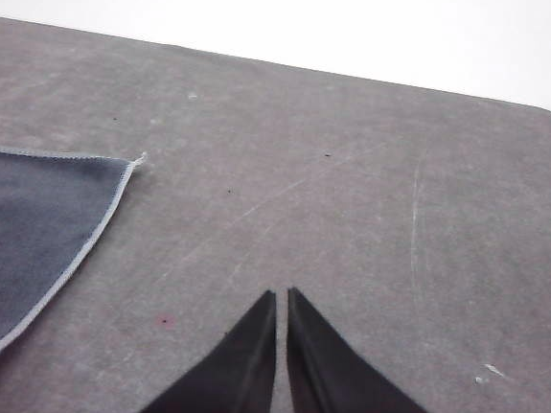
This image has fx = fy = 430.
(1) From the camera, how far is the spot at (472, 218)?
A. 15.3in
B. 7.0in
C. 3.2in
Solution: A
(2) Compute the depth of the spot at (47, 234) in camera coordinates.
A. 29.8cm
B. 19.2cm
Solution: A
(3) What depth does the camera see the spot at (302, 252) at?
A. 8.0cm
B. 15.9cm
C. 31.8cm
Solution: C
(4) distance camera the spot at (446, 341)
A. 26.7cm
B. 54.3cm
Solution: A
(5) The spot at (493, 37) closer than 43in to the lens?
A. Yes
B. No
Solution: A
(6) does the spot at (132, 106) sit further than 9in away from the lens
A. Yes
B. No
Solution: A
